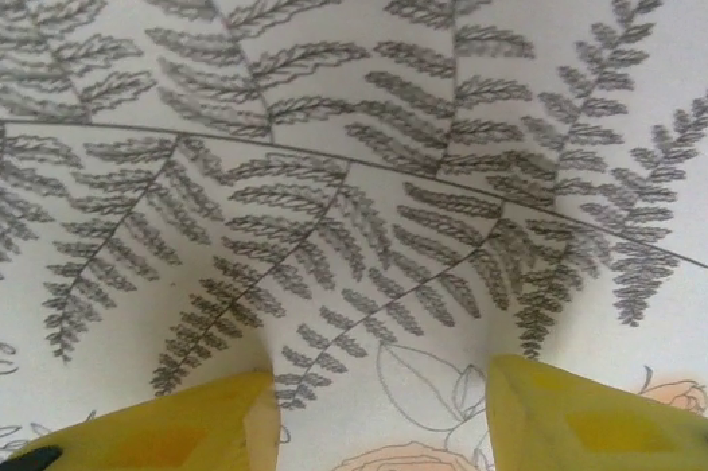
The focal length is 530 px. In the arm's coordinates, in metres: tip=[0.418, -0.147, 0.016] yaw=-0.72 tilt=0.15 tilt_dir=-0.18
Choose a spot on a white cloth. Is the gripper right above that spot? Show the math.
White cloth: at (385, 30)
Spot straight below the gripper: (385, 379)
Offset right in the picture ~ 0.000 m
Offset up in the picture ~ 0.061 m
Picture right, in the arm's axes = (cos(yaw), sin(yaw)) = (cos(-0.72), sin(-0.72)) = (0.752, -0.659)
Picture up, in the arm's axes = (-sin(yaw), cos(yaw)) = (0.659, 0.752)
Move = offset right * picture right + offset up * picture up = 0.000 * (0.752, -0.659) + 0.061 * (0.659, 0.752) = (0.040, 0.046) m
Goal = tip + move = (0.418, -0.147) + (0.040, 0.046) = (0.458, -0.101) m
Length of the move = sqrt(0.040**2 + 0.046**2) = 0.061 m
Lined up (within 0.02 m)? 0.061 >= 0.02, so no
